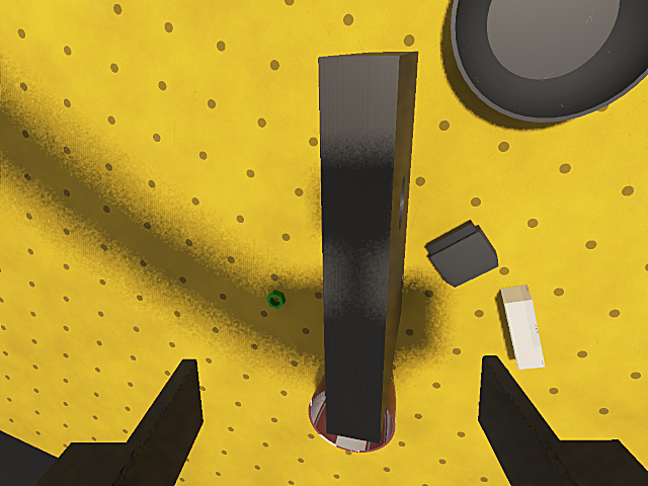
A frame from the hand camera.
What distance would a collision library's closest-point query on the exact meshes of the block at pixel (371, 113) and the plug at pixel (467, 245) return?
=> 1.4 cm
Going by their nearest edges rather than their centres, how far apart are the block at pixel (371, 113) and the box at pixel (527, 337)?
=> 6.7 cm
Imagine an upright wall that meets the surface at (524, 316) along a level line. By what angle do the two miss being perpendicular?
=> 0 degrees
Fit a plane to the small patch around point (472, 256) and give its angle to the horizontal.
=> 0 degrees
